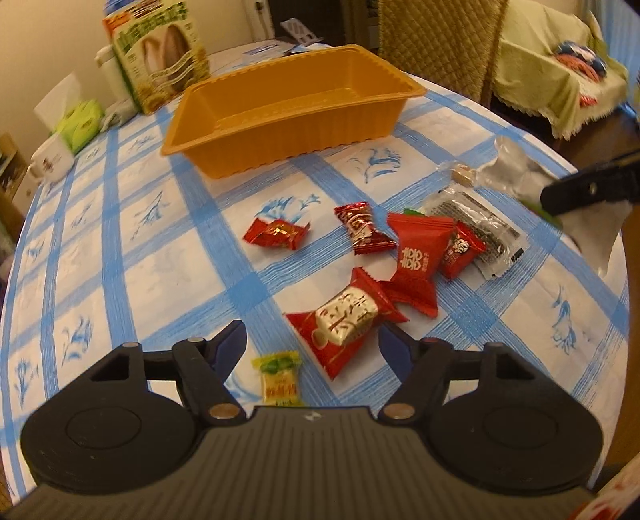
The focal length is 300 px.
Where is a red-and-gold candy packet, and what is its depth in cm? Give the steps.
Pixel: (279, 233)
Edge pixels: (247, 230), (304, 236)
Apparent size = sqrt((304 - 247)^2 + (236 - 230)^2) = 57 px
Real size: about 4.5 cm
Distance = focal length * real size / apparent size = 300 * 4.5 / 57 = 23.7 cm
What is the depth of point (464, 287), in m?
0.198
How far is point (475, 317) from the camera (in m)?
0.183
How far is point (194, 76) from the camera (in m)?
0.549
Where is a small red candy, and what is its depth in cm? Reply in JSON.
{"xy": [334, 331], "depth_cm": 16.7}
